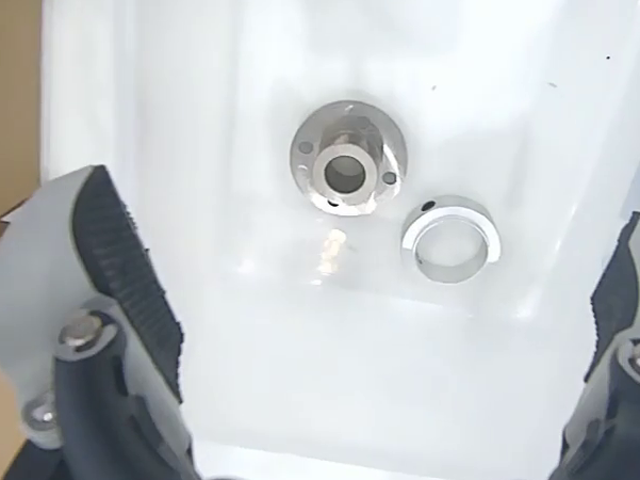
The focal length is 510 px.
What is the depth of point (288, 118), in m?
0.244
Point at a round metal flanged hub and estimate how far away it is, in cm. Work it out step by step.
Position in the image: (348, 154)
Edge pixels: (290, 157), (406, 157)
Size in pixels = 406 - 290 = 116 px
Real size ≈ 5.5 cm
Depth = focal length × real size / size in pixels = 510 × 5.5 / 116 = 24.2 cm
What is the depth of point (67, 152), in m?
0.257
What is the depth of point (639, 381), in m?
0.079
